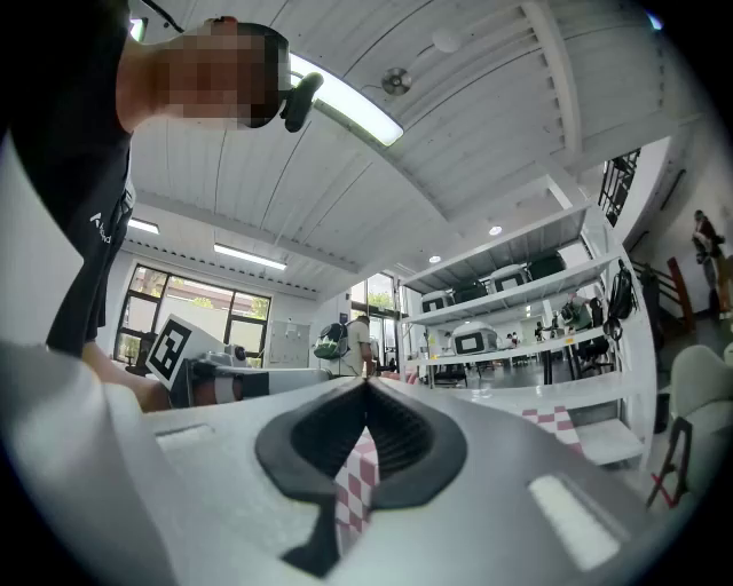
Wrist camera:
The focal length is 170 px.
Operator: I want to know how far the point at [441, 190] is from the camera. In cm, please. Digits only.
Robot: 202.4
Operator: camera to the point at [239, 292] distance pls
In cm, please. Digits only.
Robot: 384.0
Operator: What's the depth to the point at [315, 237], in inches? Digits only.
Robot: 110.9
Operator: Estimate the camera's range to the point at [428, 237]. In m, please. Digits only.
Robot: 2.518
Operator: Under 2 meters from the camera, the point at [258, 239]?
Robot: no
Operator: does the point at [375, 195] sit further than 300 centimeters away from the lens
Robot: no
